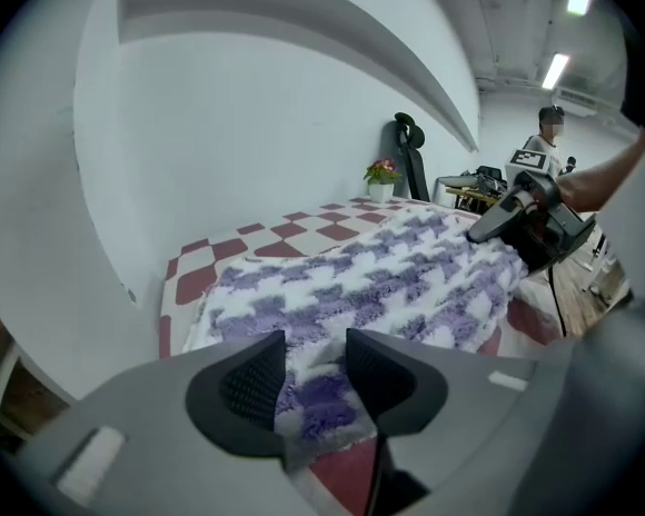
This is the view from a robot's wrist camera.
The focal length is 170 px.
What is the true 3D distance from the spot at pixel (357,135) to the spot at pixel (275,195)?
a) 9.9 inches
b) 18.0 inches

b

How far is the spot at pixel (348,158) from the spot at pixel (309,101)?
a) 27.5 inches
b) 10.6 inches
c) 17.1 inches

b

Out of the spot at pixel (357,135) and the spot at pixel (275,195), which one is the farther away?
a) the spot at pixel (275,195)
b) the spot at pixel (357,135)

b

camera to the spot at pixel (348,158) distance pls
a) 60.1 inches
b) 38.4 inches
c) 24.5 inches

c

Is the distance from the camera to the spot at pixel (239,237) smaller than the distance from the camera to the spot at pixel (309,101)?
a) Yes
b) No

a

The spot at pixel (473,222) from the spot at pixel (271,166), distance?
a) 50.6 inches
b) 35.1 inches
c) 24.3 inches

c

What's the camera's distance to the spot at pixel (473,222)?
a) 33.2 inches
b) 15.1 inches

b

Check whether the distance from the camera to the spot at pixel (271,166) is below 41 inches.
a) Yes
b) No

a

